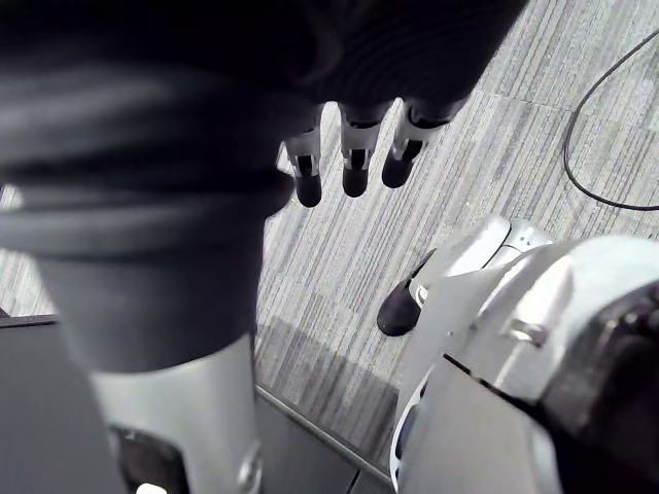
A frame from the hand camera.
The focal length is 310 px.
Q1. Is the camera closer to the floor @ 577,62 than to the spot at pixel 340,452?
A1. no

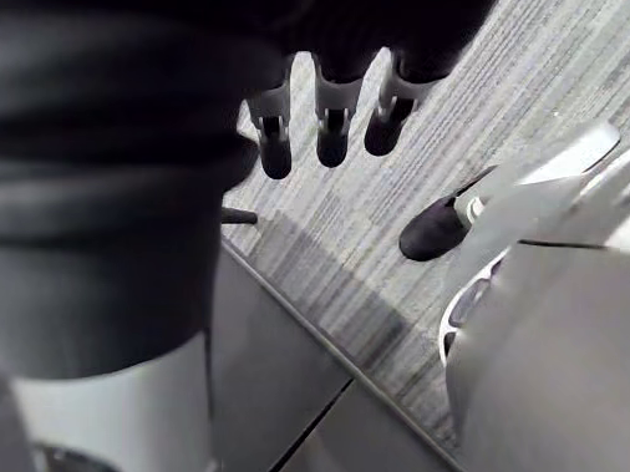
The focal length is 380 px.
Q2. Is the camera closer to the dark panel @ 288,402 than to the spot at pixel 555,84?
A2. yes

